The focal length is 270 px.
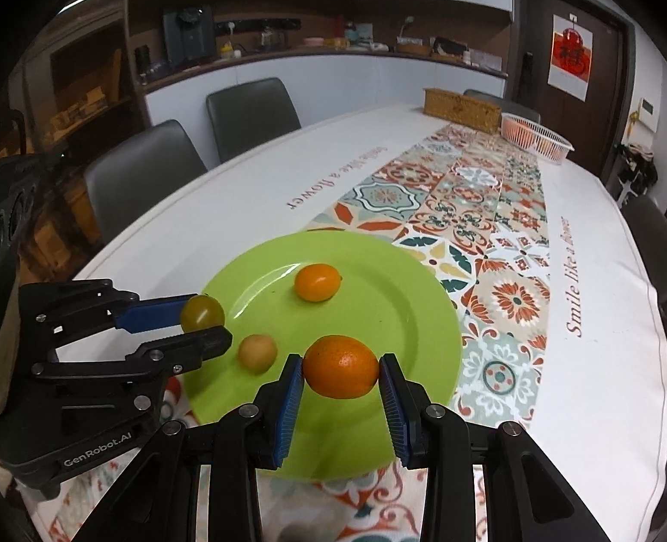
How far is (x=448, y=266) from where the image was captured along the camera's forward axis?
25.6cm

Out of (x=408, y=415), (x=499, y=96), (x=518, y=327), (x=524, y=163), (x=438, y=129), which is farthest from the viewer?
(x=499, y=96)

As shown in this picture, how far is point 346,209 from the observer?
0.333 metres

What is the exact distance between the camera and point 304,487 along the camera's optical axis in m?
0.127

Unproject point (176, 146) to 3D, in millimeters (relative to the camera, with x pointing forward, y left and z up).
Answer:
(655, 488, 396)

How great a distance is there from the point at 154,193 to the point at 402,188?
709 mm

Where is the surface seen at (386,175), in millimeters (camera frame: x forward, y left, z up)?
(401, -83, 155)

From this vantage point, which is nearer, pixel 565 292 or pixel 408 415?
pixel 408 415

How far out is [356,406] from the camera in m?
0.161

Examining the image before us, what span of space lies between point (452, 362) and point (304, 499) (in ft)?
0.452

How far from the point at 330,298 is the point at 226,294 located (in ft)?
0.306

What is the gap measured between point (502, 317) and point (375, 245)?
0.465 feet

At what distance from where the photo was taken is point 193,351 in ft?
0.366

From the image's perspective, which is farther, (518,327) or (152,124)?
(152,124)

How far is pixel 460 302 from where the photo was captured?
0.224m

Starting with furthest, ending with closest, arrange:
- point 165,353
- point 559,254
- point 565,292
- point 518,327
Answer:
point 559,254
point 565,292
point 518,327
point 165,353

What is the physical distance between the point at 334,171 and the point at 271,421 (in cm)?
40.4

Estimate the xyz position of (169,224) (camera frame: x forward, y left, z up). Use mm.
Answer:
(348, 251, 75)

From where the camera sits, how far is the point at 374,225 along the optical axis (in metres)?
0.305

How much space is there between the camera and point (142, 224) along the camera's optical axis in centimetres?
35.8

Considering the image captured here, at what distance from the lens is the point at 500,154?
52.1cm

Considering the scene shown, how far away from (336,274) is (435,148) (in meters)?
0.445

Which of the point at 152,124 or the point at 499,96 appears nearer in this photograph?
the point at 152,124
